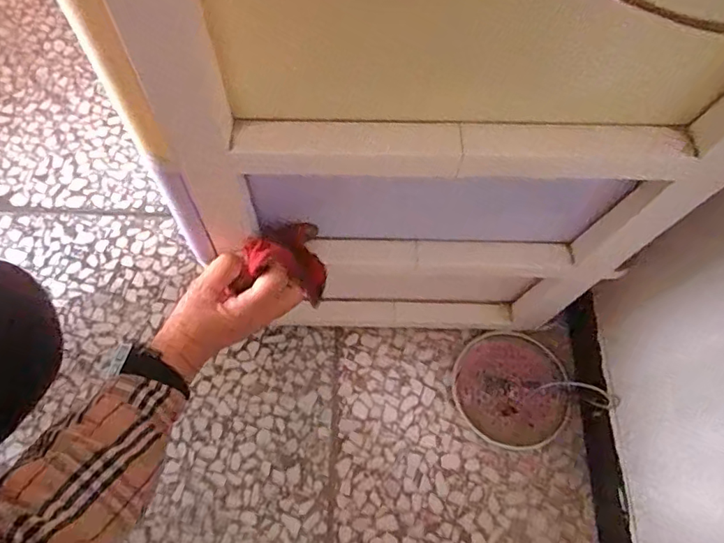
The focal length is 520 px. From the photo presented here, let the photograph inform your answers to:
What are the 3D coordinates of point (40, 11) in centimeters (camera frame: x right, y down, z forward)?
(-55.4, -44.7, 85.9)

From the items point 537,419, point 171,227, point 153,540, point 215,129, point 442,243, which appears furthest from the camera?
point 171,227

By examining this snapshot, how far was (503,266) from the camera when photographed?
0.517 m

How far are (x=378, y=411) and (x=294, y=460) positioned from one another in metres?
0.119

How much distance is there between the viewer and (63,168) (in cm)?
75.4

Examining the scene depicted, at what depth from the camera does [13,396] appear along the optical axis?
38.5cm

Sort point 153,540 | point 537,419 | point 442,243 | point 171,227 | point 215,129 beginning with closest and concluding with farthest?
point 215,129 → point 442,243 → point 153,540 → point 537,419 → point 171,227

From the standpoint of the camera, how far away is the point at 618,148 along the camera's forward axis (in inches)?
13.82

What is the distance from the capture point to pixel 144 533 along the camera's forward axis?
1.870 feet

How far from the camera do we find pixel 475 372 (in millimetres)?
666

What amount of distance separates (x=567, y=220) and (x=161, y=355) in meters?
0.387

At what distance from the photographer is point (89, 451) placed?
35.5 cm

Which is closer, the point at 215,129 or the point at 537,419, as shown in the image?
the point at 215,129

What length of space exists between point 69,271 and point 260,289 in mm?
407

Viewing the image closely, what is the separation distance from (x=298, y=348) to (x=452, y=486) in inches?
9.83

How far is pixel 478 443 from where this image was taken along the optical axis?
0.634 m

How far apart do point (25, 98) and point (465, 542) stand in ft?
2.948

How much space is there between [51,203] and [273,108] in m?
0.561

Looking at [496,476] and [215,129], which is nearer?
[215,129]

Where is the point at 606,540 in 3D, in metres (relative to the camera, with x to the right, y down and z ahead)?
(0.269, 0.298, 0.590)

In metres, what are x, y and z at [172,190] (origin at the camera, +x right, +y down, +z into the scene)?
(-0.140, -0.060, 0.372)

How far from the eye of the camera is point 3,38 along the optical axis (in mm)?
843
